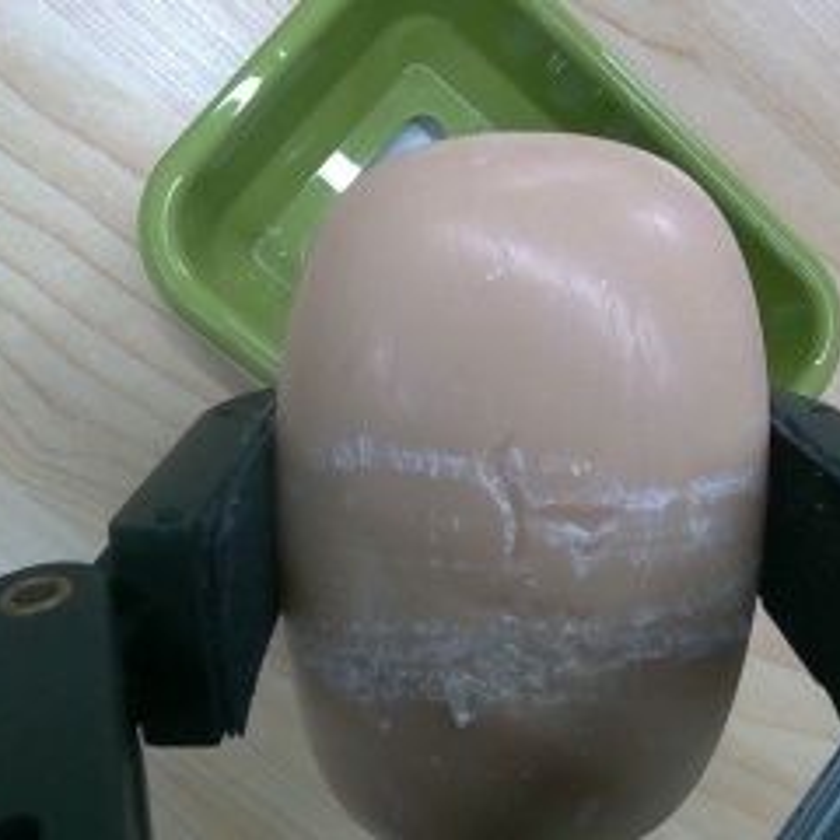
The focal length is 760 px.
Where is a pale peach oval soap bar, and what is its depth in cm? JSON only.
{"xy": [519, 404], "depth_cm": 7.4}
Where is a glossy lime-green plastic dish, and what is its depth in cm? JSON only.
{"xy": [376, 71], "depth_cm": 16.6}
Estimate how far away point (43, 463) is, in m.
0.167
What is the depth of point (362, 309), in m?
0.077
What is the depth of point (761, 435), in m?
0.086
